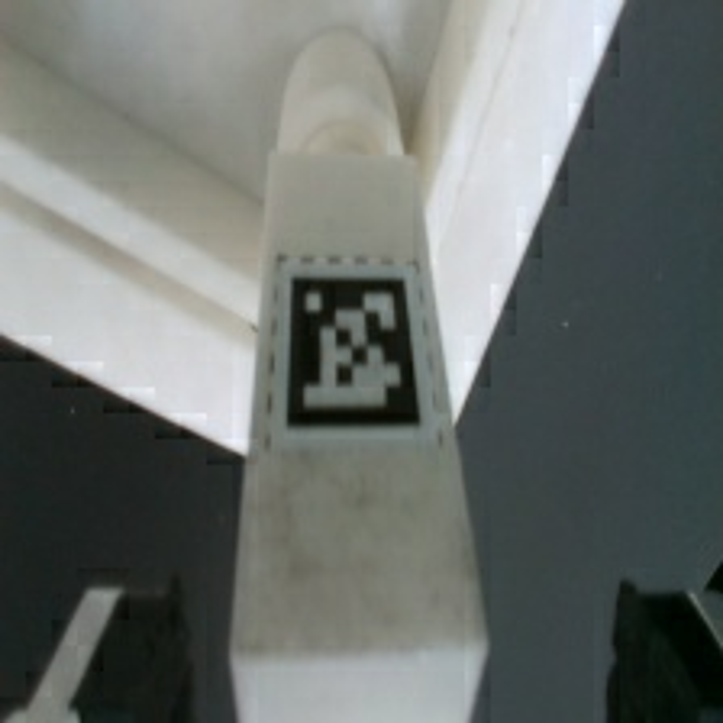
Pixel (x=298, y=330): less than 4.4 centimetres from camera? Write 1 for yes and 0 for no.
0
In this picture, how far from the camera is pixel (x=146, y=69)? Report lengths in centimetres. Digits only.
13.6
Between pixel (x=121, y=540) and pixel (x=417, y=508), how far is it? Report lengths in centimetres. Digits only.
16.0
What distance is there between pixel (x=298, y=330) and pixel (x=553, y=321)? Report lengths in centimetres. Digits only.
12.1
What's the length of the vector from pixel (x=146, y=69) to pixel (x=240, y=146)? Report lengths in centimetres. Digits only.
2.6
